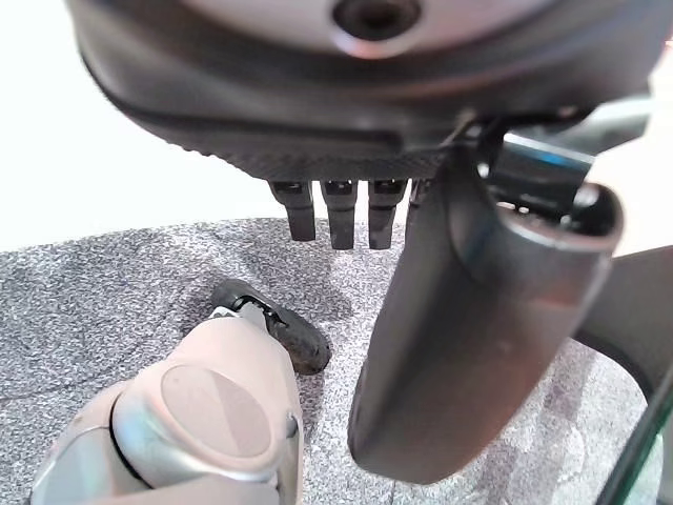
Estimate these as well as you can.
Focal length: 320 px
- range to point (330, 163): 0.08 m
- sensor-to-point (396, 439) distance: 0.11 m
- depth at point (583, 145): 0.05 m
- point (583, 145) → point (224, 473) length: 0.17 m
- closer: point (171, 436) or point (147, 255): point (171, 436)
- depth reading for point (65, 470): 0.13 m
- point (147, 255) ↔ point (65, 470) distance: 0.41 m
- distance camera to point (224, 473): 0.14 m
